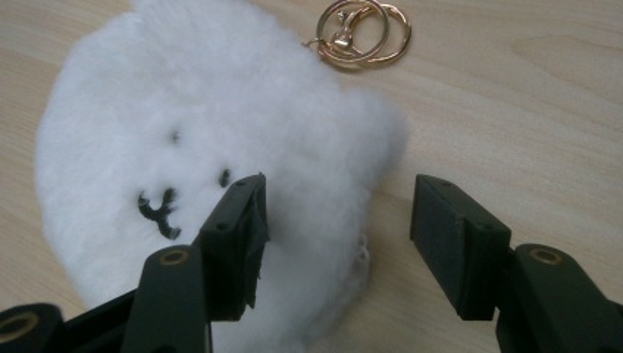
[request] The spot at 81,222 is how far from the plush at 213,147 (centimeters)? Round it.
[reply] About 7 centimeters apart.
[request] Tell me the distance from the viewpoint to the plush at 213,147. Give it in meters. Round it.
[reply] The camera is 0.12 meters from the plush at 213,147.
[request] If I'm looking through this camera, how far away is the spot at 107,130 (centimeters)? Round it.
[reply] Approximately 14 centimeters.
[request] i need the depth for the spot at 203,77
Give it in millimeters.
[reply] The spot at 203,77 sits about 130 millimeters away.
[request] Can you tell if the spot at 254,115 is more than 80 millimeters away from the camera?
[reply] Yes.
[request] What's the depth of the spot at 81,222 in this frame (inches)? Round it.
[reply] It's roughly 5 inches from the lens.
